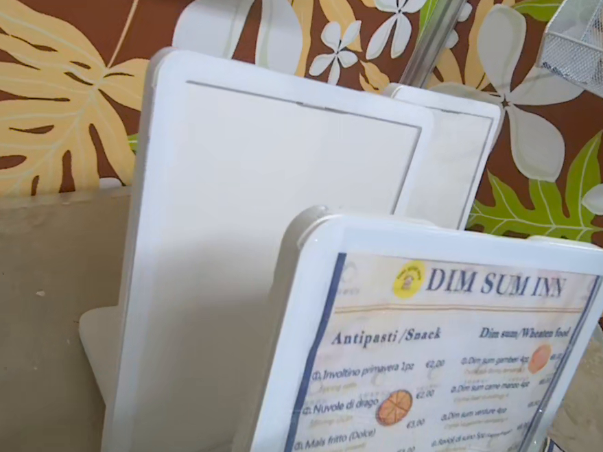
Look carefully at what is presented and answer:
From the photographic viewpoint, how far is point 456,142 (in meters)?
0.37

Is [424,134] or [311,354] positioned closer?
[311,354]

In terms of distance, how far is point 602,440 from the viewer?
17.53 inches

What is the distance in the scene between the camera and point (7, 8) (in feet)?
1.17

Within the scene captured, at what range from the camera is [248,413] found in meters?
0.14

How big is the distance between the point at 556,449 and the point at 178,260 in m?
0.40

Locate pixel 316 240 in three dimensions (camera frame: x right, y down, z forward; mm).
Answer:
(4, 4, 123)

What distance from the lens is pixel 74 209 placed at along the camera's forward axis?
1.405ft

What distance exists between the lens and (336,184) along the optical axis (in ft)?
0.81

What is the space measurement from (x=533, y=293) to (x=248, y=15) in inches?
17.04

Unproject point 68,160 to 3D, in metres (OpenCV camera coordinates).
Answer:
(-0.223, -0.058, 0.459)

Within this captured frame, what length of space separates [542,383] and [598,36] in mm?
599

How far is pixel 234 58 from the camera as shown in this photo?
1.727 feet

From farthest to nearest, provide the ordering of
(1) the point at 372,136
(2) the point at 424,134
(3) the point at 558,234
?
(3) the point at 558,234, (2) the point at 424,134, (1) the point at 372,136

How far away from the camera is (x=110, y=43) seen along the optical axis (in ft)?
1.39

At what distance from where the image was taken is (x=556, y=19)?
535 mm

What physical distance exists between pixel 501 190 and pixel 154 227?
2.220 ft

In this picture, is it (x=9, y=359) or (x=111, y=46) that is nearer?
(x=9, y=359)

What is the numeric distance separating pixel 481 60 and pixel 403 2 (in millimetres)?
161

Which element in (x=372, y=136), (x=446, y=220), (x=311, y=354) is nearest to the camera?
(x=311, y=354)

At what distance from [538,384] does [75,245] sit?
0.35 metres

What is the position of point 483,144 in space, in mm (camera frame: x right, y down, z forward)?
(166, -69, 412)
